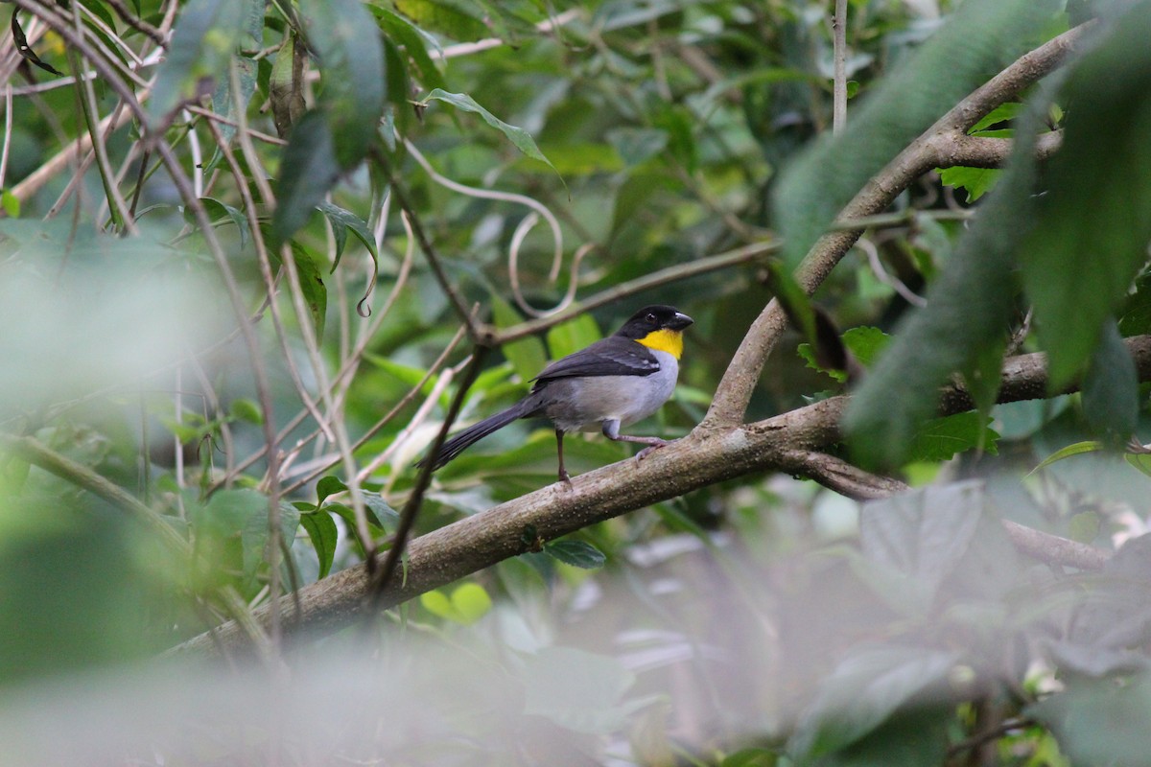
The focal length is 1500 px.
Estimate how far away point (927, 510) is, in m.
0.639
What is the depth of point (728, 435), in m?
0.732
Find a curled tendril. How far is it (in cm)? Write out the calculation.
Pixel: (519, 236)
Endpoints: (407, 139), (575, 298)
Apparent size = sqrt((575 - 407)**2 + (298 - 139)**2) = 231 px
Real size ~ 15.3 cm
Distance = focal length * real size / apparent size = 1500 * 15.3 / 231 = 99.4 cm
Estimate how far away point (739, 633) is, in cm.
112.7
